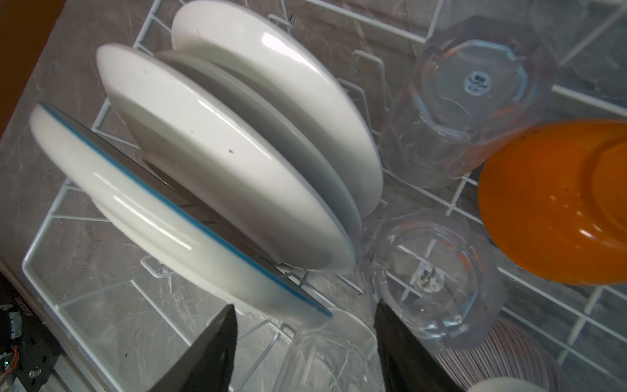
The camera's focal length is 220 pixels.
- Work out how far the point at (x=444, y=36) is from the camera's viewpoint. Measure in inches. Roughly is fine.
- It's about 5 inches away.
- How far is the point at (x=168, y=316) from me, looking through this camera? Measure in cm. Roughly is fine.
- It's roughly 28 centimeters from the lens.
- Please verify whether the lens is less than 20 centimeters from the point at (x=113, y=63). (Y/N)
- Y.
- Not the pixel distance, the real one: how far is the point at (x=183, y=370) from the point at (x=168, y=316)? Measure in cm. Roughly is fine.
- They're about 28 centimeters apart.
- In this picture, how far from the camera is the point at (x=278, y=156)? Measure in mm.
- Close to 79 millimeters.
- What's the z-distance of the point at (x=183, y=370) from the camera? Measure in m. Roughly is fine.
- Close to 0.06 meters.
